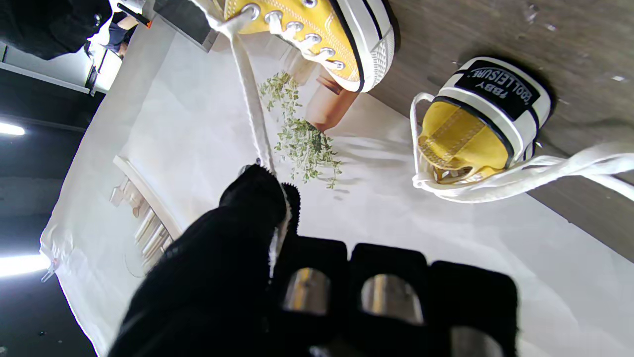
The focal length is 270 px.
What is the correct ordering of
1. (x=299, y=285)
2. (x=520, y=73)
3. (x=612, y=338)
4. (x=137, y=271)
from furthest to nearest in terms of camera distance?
1. (x=137, y=271)
2. (x=612, y=338)
3. (x=520, y=73)
4. (x=299, y=285)

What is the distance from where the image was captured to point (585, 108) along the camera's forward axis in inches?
5.47

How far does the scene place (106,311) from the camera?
33.52 inches

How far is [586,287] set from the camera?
1.133 feet

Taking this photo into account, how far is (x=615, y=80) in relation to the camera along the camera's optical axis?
0.359 feet

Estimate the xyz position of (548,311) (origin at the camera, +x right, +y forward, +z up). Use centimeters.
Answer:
(32.6, 35.9, -16.0)

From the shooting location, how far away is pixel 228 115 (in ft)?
2.108

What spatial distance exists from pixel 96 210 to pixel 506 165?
1.083 meters

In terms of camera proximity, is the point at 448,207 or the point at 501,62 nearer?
the point at 501,62

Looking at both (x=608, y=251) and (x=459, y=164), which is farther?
(x=608, y=251)

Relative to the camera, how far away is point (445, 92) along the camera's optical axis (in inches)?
6.65

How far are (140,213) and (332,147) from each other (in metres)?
0.612

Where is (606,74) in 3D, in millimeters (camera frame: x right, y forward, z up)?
(125, 110, 50)

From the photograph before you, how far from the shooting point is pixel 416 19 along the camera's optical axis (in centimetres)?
17.6

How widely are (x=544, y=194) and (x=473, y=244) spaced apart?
0.384 feet

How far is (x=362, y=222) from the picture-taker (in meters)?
0.494

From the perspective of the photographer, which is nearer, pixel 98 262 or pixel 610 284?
pixel 610 284

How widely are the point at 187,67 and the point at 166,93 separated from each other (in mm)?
99

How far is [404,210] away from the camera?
1.497ft

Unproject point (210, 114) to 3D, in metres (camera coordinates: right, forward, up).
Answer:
(-0.239, 0.667, 0.193)

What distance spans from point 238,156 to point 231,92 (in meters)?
0.153

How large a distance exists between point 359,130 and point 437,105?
33.2 cm

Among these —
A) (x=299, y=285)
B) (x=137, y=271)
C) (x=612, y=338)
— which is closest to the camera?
(x=299, y=285)
